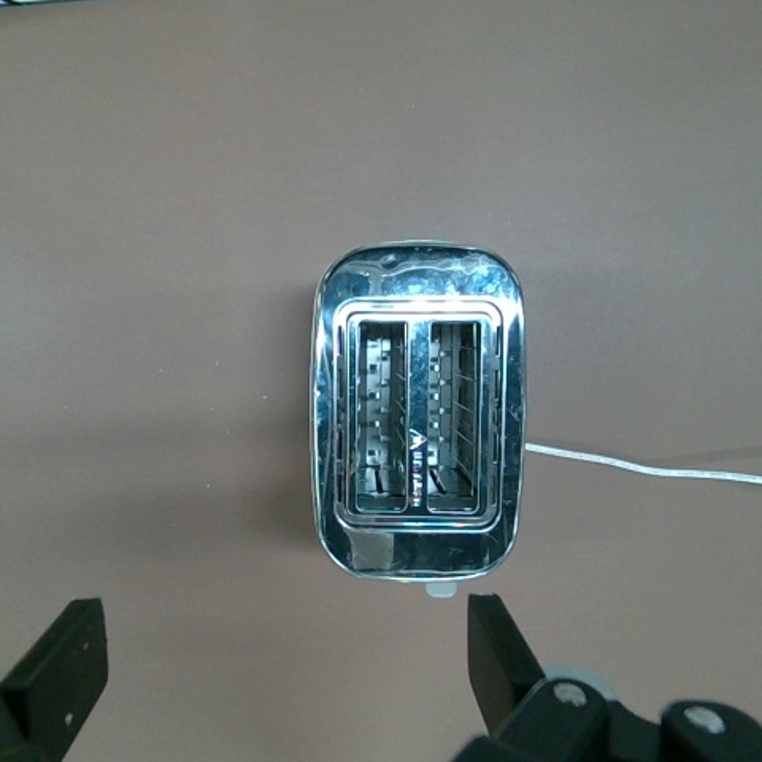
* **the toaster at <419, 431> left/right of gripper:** right
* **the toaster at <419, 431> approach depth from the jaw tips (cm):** 29
